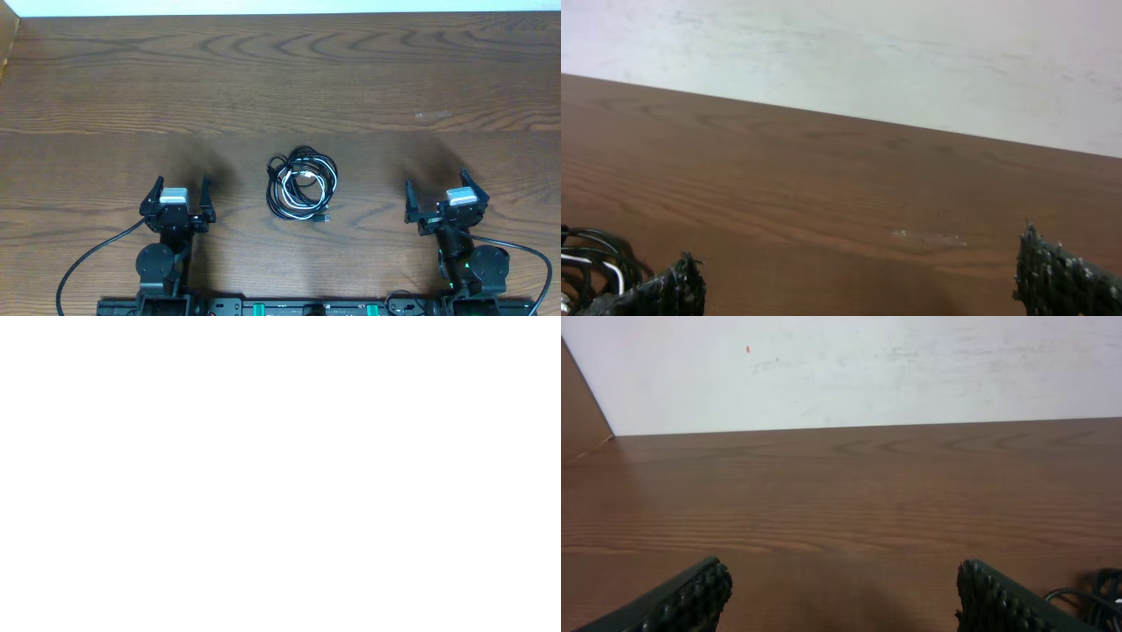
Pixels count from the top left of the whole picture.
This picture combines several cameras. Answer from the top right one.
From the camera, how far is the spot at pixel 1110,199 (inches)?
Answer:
18
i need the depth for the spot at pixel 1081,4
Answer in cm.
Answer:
48
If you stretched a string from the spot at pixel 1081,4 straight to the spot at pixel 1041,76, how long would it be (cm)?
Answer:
11
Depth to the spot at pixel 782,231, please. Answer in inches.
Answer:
13
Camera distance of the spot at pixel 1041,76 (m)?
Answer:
0.53
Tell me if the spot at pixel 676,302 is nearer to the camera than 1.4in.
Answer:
no
